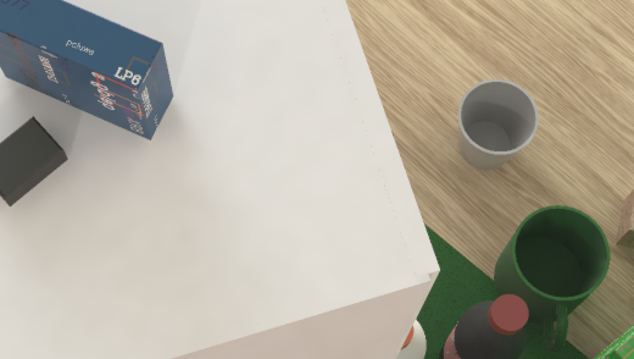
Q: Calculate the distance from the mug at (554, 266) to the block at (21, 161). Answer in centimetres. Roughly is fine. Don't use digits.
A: Seventy-seven centimetres
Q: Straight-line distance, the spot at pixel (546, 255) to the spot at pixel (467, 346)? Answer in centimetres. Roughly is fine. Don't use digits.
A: Twenty-one centimetres
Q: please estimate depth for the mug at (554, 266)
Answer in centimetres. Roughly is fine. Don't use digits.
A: One hundred thirty centimetres
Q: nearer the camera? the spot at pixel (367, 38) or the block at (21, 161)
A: The block at (21, 161)
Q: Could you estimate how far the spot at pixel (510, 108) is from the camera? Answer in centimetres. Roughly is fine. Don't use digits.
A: One hundred thirty-one centimetres
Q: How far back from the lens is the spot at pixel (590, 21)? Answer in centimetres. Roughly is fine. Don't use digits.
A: One hundred thirty-nine centimetres
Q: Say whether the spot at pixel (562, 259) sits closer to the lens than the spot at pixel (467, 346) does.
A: No
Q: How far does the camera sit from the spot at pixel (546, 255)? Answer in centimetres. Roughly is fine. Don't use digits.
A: One hundred thirty-one centimetres
